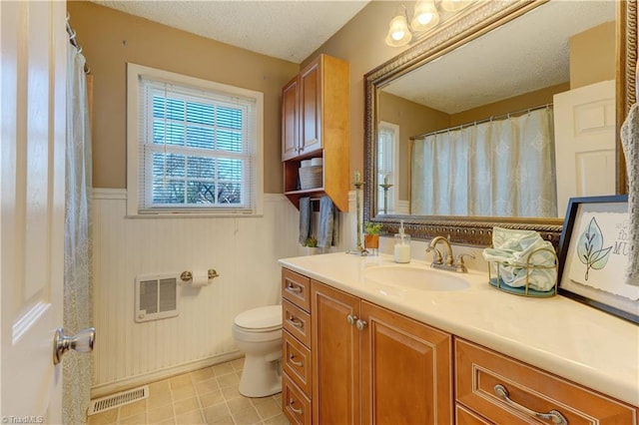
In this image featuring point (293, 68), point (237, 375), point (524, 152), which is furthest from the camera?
point (293, 68)

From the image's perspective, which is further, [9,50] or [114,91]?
[114,91]

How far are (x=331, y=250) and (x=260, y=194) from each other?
0.79m

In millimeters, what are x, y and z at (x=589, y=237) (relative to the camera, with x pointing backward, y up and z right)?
(-836, -75, 800)

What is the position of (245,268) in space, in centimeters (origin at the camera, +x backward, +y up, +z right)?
(-235, -47, -62)

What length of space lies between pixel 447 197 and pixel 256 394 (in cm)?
167

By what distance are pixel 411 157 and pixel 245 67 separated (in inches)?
65.0

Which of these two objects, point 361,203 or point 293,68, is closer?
point 361,203

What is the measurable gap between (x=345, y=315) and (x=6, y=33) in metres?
1.10

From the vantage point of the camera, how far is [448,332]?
74 centimetres

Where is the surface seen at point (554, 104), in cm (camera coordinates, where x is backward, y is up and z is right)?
(-103, 39, 86)

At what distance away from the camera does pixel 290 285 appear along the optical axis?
1.52 m

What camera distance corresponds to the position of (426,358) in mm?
796

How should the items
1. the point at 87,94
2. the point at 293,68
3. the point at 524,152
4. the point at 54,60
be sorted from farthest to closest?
the point at 293,68 > the point at 87,94 > the point at 524,152 > the point at 54,60

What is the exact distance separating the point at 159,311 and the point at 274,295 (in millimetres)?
880

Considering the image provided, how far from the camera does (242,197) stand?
2.41 metres

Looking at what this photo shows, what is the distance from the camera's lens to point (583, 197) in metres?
0.93

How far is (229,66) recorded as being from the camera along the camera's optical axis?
229cm

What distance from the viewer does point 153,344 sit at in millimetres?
1996

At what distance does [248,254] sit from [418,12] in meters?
1.98

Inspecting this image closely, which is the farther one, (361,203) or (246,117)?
(246,117)

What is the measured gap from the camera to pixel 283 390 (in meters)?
1.60

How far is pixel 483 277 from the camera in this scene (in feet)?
3.74
